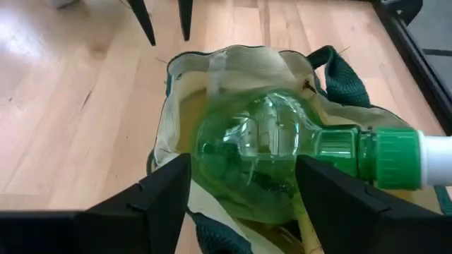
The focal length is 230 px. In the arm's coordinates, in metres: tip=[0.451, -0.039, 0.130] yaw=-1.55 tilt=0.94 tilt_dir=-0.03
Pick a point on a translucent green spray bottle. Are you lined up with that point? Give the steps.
Translucent green spray bottle: pixel (255, 155)
Spot straight below the gripper: (241, 178)
Gap right in the picture ≈ 0.007 m
Gap up in the picture ≈ 0.010 m
Picture right, in the arm's axes = (cos(yaw), sin(yaw)) = (cos(-1.55), sin(-1.55)) = (0.021, -1.000)
Picture up, in the arm's axes = (-sin(yaw), cos(yaw)) = (1.000, 0.021)
Move = gap right × picture right + gap up × picture up = 0.007 × (0.021, -1.000) + 0.010 × (1.000, 0.021) = (0.010, -0.007) m
Target = tip + move = (0.451, -0.039) + (0.010, -0.007) = (0.461, -0.046) m
Distance to move = √(0.010² + (-0.007)²) = 0.012 m
Lined up (within 0.02 m)? 0.012 < 0.02, so yes
